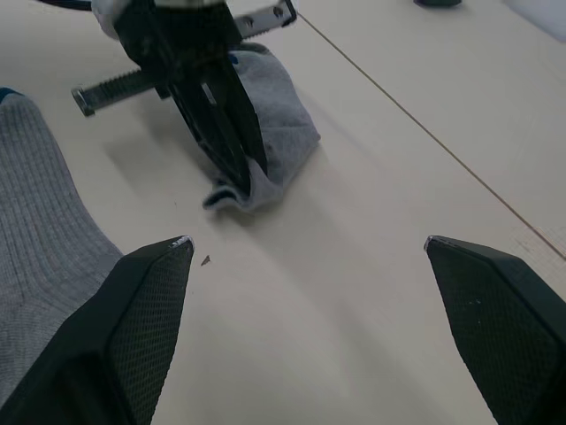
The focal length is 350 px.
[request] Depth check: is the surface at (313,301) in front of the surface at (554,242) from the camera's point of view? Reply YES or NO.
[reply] YES
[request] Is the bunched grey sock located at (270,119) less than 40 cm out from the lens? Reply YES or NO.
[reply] YES
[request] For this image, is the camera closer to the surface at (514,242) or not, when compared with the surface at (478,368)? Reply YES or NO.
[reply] NO
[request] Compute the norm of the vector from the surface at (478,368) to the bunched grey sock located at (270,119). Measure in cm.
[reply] 19.1
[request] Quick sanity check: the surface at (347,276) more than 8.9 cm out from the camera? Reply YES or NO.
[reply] YES
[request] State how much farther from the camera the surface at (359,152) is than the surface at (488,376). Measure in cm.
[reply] 17.9
